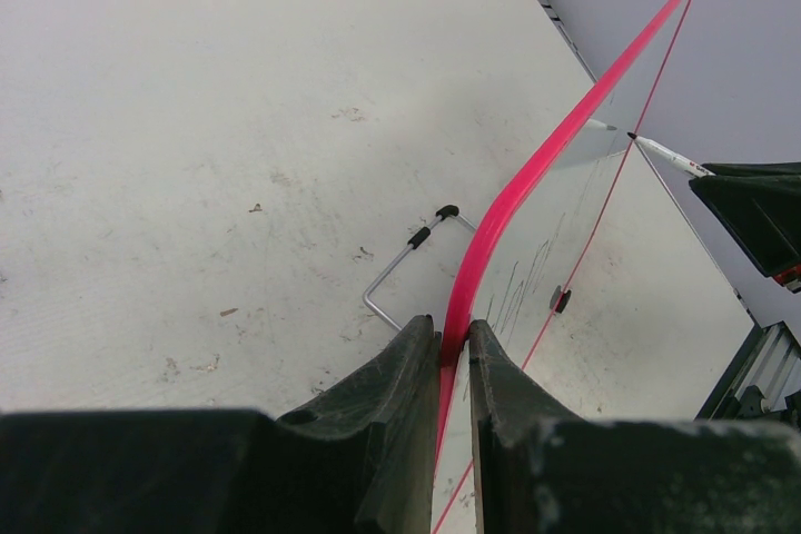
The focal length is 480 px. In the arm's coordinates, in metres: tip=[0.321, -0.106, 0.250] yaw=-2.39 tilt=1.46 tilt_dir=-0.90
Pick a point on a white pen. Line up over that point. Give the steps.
White pen: at (688, 166)
Spot straight below the gripper: (265, 452)
Error right in the image ≈ 0.195 m
Error up in the image ≈ 0.178 m
Image right, in the arm's axes = (cos(yaw), sin(yaw)) = (cos(-2.39), sin(-2.39)) = (-0.731, -0.683)
Image up, in the arm's axes = (-sin(yaw), cos(yaw)) = (0.683, -0.731)
Move = error right × image right + error up × image up = 0.195 × (-0.731, -0.683) + 0.178 × (0.683, -0.731) = (-0.021, -0.263) m
Target = tip + move = (0.321, -0.106) + (-0.021, -0.263) = (0.300, -0.369) m
Distance to move = √((-0.021)² + (-0.263)²) = 0.264 m
Lined up already (within 0.02 m)? 0.264 ≥ 0.02, so no
